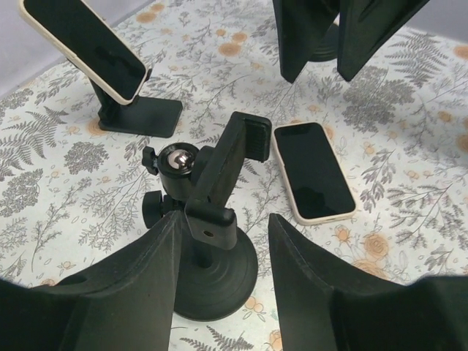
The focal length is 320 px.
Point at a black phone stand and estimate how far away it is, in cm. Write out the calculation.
Location: (146, 117)
Endpoints: (102, 106), (176, 123)
Apparent span = √((176 − 102)² + (123 − 106)²) = 76 px
True span ≈ 11.2 cm
Distance = focal length × true span ÷ apparent span = 320 × 11.2 ÷ 76 = 47.2 cm
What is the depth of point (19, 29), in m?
0.51
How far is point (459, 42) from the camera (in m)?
0.56
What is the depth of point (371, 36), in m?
0.20
